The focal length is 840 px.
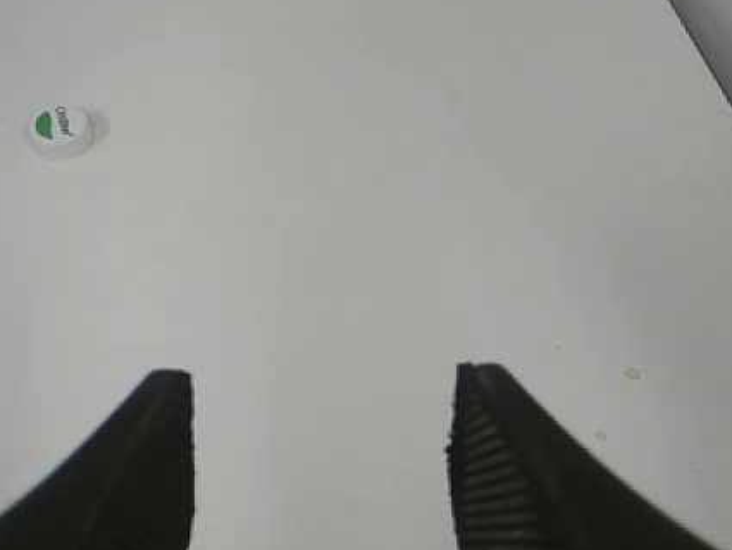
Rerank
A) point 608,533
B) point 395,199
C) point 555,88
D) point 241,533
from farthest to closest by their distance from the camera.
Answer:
1. point 555,88
2. point 395,199
3. point 241,533
4. point 608,533

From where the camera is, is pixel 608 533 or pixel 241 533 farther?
pixel 241 533

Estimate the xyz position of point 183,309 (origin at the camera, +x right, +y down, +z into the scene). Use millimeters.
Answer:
(-85, 16, 392)

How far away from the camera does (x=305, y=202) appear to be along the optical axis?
0.431 metres

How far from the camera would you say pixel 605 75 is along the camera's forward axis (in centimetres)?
49.3

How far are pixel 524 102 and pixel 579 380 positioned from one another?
0.565 feet

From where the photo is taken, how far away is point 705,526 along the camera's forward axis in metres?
0.351

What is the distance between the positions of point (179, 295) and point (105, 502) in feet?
1.051

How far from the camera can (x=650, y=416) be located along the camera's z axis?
0.376 meters

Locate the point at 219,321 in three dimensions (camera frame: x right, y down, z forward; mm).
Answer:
(-68, 22, 390)

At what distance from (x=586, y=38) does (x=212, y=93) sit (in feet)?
0.739

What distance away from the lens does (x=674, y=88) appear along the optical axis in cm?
48.9

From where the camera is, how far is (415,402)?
37.4 centimetres

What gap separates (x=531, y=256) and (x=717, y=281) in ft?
0.290

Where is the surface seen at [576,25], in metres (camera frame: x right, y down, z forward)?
(0.127, -0.152, 0.516)

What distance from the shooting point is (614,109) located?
1.568 feet

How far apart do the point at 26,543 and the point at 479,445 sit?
0.175ft

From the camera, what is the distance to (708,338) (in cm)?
40.0

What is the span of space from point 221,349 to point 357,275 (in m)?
0.075

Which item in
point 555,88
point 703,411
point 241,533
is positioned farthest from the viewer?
point 555,88

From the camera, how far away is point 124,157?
0.441 meters

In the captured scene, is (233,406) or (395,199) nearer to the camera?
(233,406)

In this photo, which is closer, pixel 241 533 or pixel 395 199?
pixel 241 533
